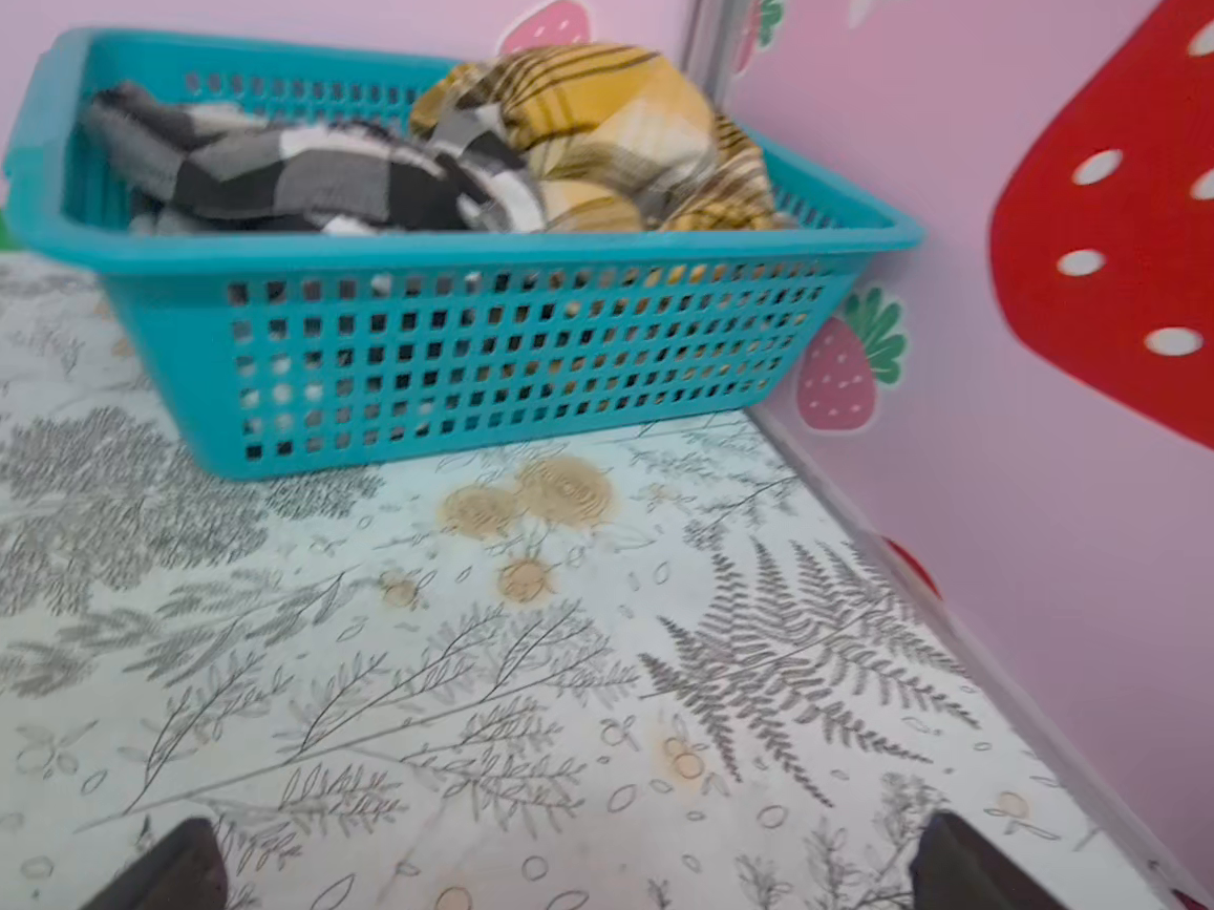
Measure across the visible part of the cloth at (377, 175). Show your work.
Actual span ≈ 16.6 cm
Edges: (106, 155), (535, 188)
Span in the image = √((535 − 106)² + (188 − 155)²) = 430 px
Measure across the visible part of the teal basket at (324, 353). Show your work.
Actual span ≈ 31.3 cm
Edges: (18, 238), (830, 315)
Span in the image = √((830 − 18)² + (315 − 238)²) = 816 px
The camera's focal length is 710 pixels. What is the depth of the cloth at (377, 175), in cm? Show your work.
Depth = focal length × actual span / span in the image = 710 × 16.6 / 430 = 27.4 cm
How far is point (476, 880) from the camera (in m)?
0.185
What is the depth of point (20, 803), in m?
0.181
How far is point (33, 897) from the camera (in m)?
0.165
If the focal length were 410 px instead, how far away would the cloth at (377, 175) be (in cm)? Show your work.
Depth = focal length × actual span / span in the image = 410 × 16.6 / 430 = 15.8 cm
